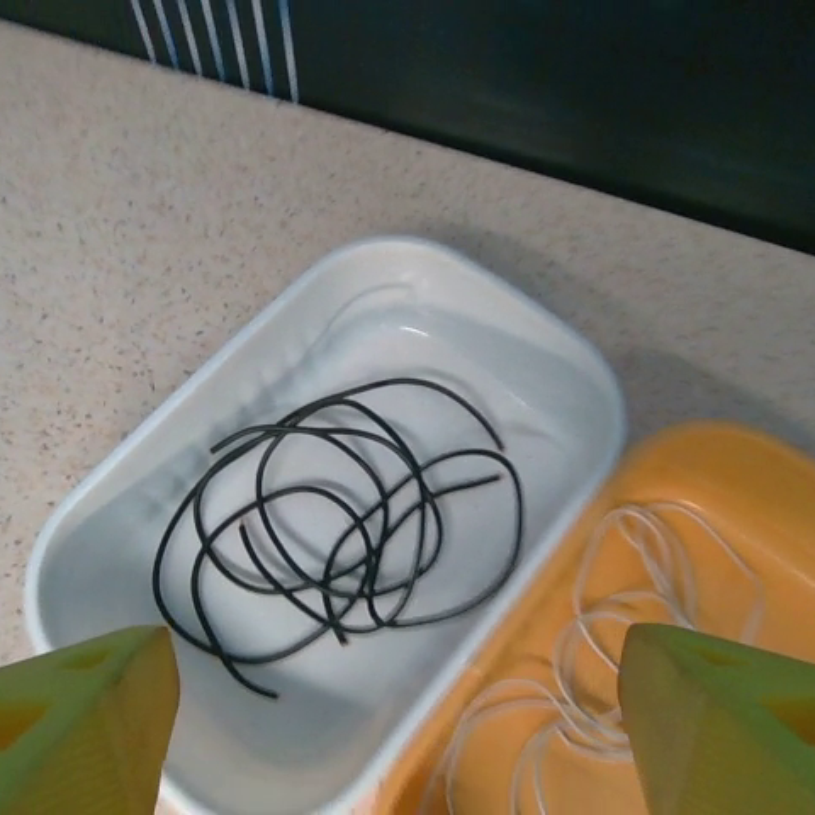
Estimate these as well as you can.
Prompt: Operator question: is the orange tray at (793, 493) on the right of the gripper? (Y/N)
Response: Y.

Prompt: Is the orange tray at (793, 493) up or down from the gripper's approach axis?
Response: Move down.

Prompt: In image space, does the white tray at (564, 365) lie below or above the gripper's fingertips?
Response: The white tray at (564, 365) appears above the gripper's fingertips in the camera image.

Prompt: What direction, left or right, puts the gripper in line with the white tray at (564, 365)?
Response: I'd say right.

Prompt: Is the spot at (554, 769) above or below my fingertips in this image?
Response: The spot at (554, 769) appears below the fingertips in the image.

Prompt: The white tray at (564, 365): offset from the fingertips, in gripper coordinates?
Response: Move 7.9 centimeters to the right, 4.4 centimeters down and 21.8 centimeters forward.

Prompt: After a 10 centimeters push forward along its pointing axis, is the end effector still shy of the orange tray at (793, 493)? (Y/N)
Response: Y.

